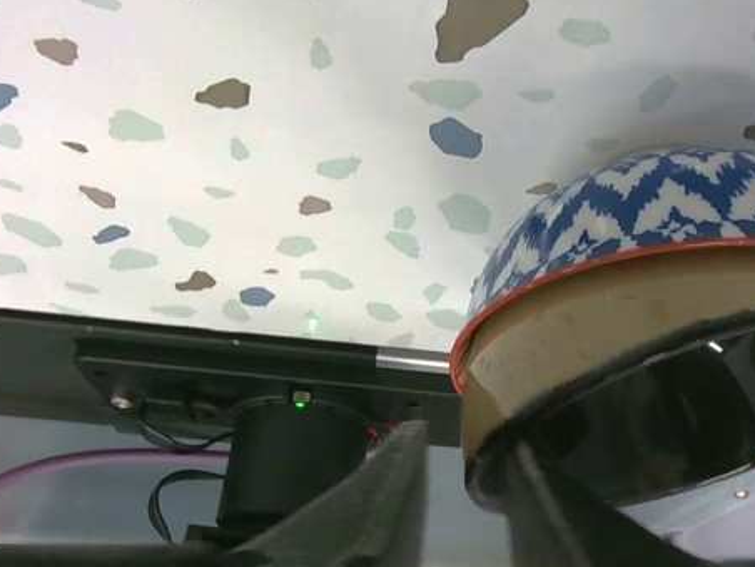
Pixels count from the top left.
Does the patterned bowl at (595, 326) sit on the left-hand side of the gripper in this picture? Answer: Nope
